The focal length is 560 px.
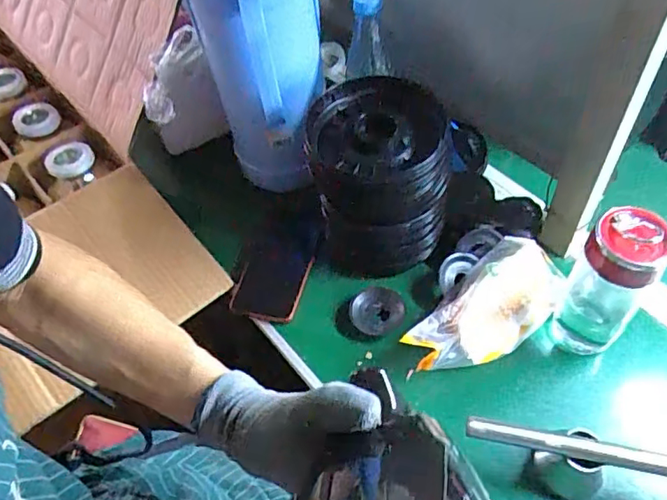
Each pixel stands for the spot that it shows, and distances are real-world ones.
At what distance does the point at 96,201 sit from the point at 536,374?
1.836ft

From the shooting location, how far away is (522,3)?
0.577 meters

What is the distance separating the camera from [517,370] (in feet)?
1.862

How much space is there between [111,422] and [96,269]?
0.916 ft

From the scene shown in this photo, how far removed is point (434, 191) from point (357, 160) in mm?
97

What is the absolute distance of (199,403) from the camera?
371mm

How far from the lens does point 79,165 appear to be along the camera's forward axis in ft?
2.358

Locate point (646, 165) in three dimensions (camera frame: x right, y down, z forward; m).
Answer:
(0.456, -0.124, 0.789)

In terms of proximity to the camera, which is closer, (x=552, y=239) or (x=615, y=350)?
(x=615, y=350)

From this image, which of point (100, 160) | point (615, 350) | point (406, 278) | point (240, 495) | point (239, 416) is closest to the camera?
point (239, 416)

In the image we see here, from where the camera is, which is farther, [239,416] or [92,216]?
[92,216]

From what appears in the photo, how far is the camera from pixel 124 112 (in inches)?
27.63

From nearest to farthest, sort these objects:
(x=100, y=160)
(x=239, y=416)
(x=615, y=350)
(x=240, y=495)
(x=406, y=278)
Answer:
(x=239, y=416) < (x=240, y=495) < (x=615, y=350) < (x=406, y=278) < (x=100, y=160)

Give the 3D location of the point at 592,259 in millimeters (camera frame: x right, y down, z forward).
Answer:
(233, 8, 489)

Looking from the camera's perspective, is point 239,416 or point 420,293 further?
point 420,293

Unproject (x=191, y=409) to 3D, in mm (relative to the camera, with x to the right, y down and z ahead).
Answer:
(-95, 107, 380)

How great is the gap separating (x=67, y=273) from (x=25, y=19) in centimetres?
59.2

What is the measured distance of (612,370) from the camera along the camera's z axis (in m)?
0.573

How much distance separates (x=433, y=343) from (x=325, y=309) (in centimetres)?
19.6

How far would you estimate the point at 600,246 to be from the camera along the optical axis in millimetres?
479

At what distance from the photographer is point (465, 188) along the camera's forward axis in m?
0.717

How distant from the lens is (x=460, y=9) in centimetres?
61.5

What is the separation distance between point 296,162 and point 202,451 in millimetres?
345
